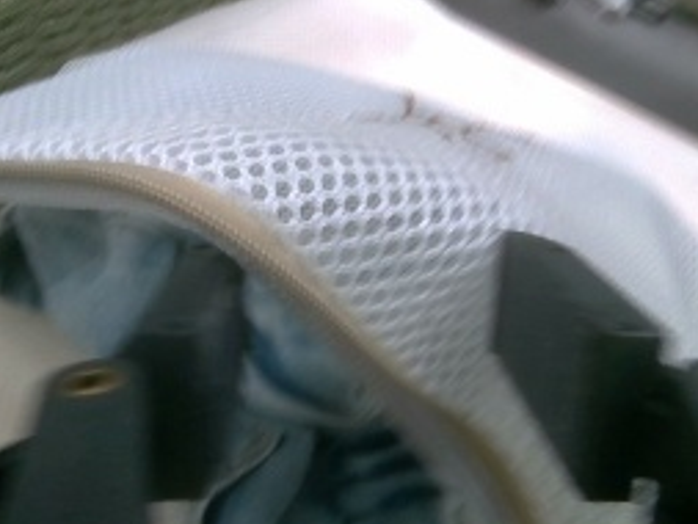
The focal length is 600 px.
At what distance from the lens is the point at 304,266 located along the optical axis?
98 millimetres

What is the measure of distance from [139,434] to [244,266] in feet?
0.129

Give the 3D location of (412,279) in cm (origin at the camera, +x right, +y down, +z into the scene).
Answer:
(1.2, 0.3, 11.3)

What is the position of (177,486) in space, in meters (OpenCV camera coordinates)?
(-0.022, 0.029, 0.076)

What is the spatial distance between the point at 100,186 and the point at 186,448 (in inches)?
1.89

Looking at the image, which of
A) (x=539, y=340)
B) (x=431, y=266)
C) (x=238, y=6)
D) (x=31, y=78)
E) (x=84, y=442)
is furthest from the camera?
(x=238, y=6)

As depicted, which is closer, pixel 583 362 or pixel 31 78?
pixel 583 362

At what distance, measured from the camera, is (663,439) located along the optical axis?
7.4 centimetres

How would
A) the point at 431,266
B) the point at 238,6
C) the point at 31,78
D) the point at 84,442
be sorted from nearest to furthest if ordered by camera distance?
1. the point at 84,442
2. the point at 431,266
3. the point at 31,78
4. the point at 238,6

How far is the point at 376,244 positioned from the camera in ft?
0.359

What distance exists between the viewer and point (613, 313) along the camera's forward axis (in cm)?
8.1

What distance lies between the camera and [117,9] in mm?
281

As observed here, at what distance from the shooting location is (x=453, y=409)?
0.115 meters

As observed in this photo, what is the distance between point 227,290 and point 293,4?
1.124ft

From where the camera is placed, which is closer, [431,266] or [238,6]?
[431,266]

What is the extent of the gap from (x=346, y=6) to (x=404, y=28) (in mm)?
42

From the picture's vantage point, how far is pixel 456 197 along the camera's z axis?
0.406 feet

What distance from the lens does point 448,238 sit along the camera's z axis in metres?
0.117

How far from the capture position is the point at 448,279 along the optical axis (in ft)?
0.384

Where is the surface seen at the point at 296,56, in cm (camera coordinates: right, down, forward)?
(-3.2, -12.4, 35.5)

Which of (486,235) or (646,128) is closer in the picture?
(486,235)

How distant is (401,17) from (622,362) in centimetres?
38.1

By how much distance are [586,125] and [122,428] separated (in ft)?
1.247
